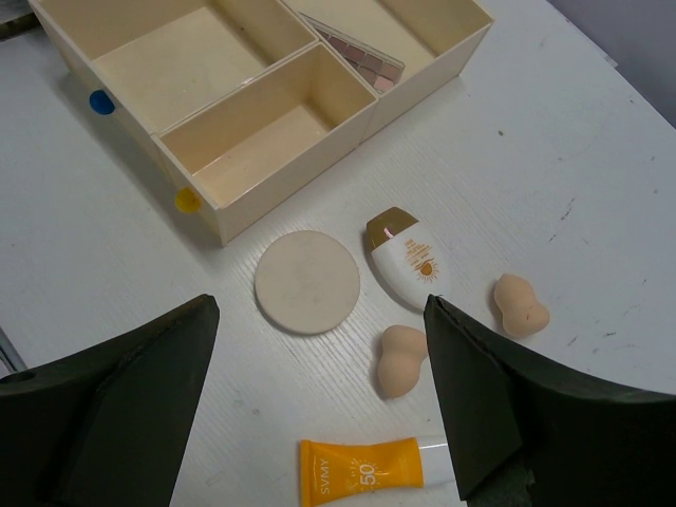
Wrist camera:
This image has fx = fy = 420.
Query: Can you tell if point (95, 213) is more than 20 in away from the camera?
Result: no
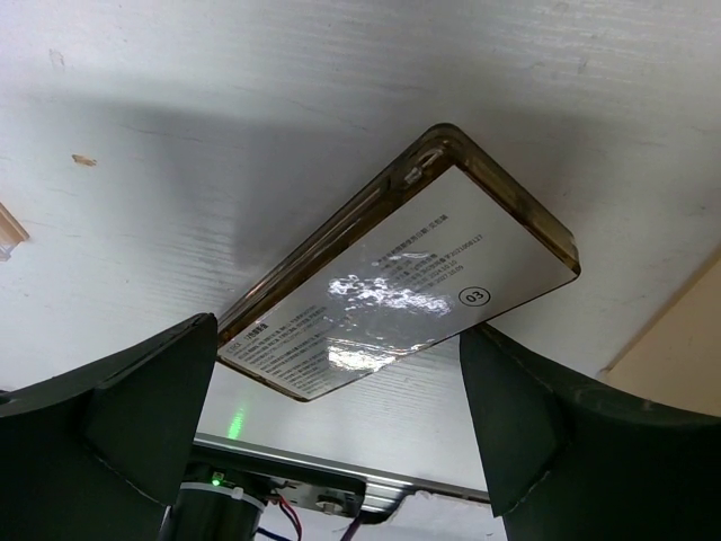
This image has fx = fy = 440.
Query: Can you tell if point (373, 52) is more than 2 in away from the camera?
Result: yes
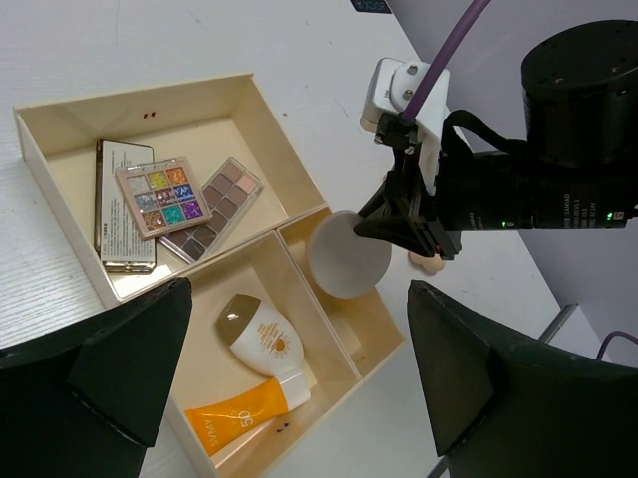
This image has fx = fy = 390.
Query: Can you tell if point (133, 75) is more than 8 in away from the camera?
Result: yes
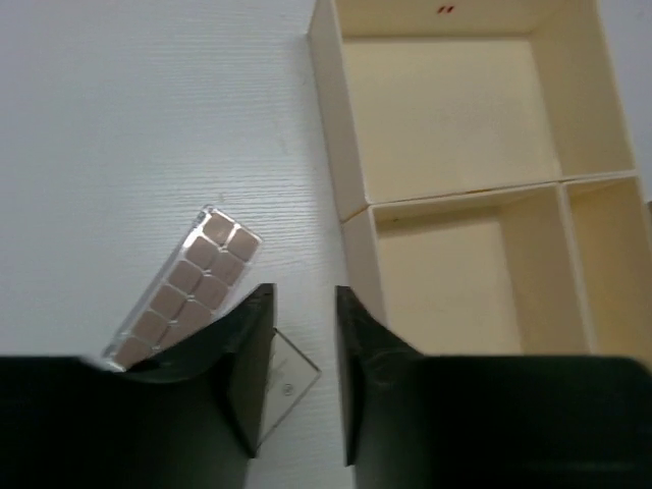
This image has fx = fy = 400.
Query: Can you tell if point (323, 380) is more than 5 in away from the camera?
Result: yes
